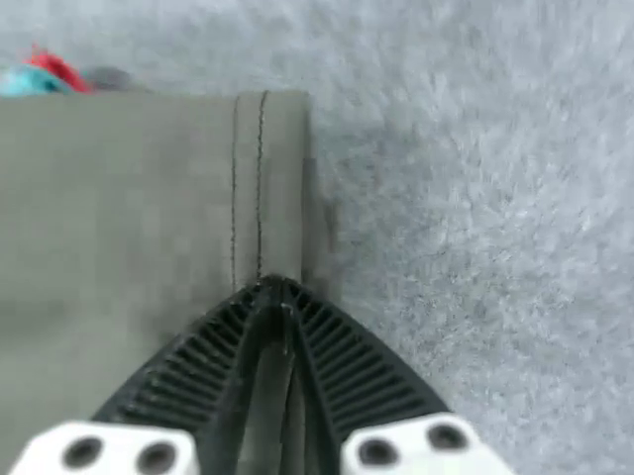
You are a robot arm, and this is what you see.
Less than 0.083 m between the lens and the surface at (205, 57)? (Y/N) N
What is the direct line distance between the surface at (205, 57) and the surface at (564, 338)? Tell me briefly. 0.18 m
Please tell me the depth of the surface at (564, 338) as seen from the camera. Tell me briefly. Around 0.19 m.
